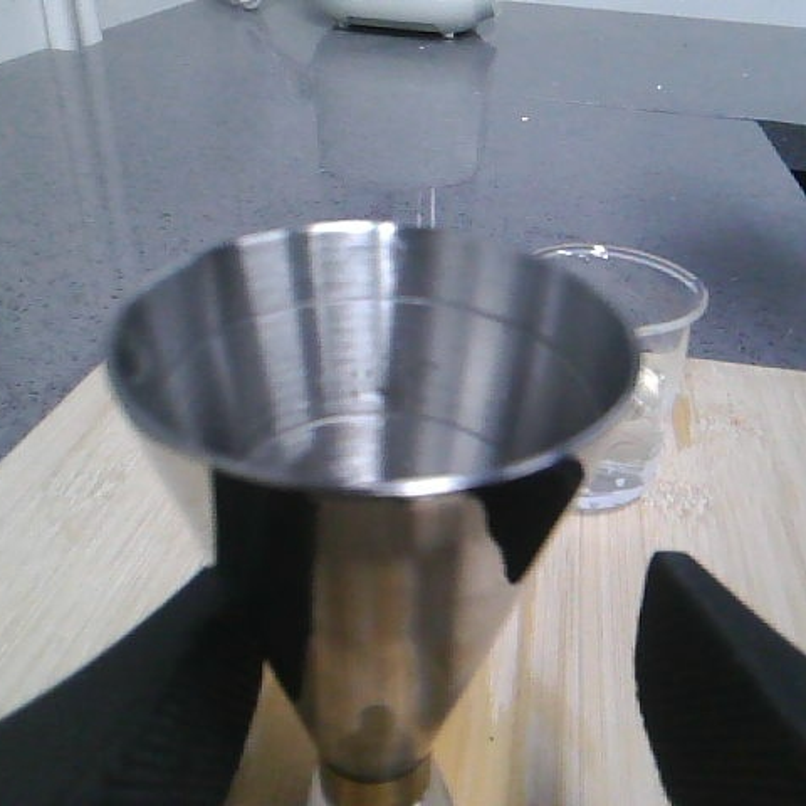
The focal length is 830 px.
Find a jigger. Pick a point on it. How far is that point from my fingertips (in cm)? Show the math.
Where the fingertips would meet: pixel (456, 604), depth: about 11.6 cm
Jigger: pixel (370, 403), depth: about 9.9 cm
Forward = object depth - fingertip depth = 9.9 - 11.6 = -1.7 cm
Right of the fingertips: about -1.0 cm
Down from the fingertips: about -2.9 cm
Total distance = sqrt(forward^2 + right^2 + down^2) = sqrt((-1.7)^2 + (-1.0)^2 + (-2.9)^2) = 3.5 cm
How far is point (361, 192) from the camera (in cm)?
48.5
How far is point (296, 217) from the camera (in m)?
0.445
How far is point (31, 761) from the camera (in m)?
0.065
